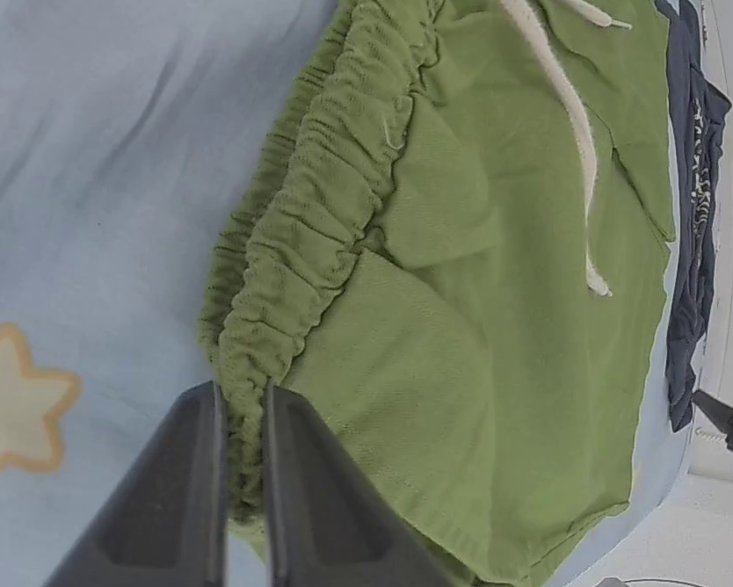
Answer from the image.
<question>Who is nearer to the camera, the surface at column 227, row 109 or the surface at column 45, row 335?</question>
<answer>surface at column 45, row 335</answer>
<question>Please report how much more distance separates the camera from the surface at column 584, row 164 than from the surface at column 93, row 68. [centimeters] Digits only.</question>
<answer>9.3</answer>
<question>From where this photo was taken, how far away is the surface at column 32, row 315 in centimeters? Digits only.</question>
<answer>8.3</answer>
